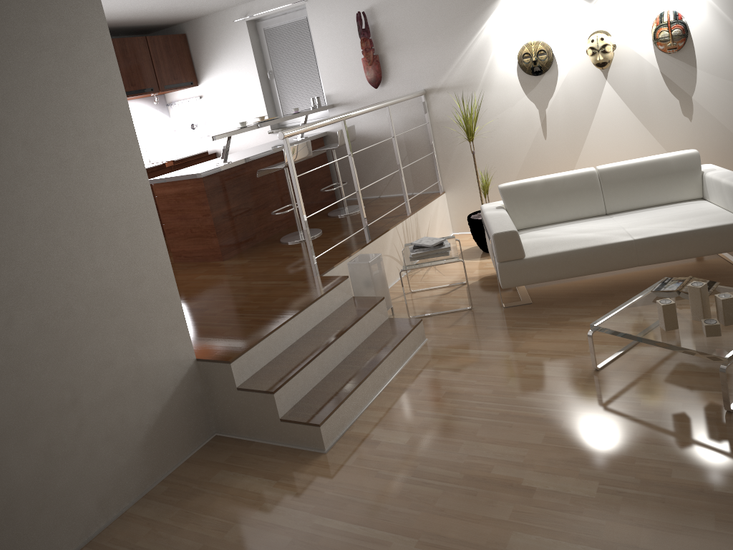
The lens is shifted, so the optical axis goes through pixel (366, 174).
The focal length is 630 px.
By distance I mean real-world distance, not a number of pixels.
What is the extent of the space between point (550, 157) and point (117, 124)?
391cm

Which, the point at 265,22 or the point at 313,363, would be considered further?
the point at 265,22

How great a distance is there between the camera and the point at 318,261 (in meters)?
4.79

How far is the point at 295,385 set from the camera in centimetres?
332

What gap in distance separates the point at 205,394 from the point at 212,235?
83.2 inches

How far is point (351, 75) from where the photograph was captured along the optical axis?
6.56 meters

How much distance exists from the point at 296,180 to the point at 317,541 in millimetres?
2339

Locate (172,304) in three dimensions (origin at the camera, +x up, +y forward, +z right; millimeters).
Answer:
(-682, 3307, -1025)

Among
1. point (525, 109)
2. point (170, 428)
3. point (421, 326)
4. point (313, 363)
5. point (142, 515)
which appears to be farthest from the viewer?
point (525, 109)

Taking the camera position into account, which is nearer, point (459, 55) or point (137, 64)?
point (459, 55)

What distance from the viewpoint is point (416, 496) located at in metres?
2.63

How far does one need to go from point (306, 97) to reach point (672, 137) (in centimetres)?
376

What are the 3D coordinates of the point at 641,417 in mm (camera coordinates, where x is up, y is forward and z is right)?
(-1102, 2842, 1245)

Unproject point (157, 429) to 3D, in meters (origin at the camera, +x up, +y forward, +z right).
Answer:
(-1.28, 3.16, -1.05)

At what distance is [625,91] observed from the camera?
5.28 m

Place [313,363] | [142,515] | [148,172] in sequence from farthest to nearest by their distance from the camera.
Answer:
[148,172]
[313,363]
[142,515]

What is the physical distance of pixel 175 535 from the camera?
271 cm

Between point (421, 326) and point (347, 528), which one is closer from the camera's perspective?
point (347, 528)

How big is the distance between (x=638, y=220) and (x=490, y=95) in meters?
1.99

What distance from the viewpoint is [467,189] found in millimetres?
6216

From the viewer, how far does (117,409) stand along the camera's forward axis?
2978 mm

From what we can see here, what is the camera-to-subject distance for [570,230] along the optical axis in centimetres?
442

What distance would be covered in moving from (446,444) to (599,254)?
1.77m
